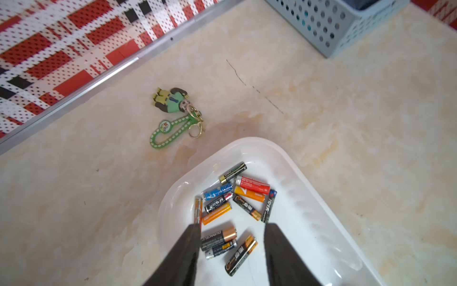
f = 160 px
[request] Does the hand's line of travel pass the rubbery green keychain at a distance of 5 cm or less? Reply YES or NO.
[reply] NO
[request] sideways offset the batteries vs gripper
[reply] 2.6 cm to the right
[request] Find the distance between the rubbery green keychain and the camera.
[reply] 26.5 cm
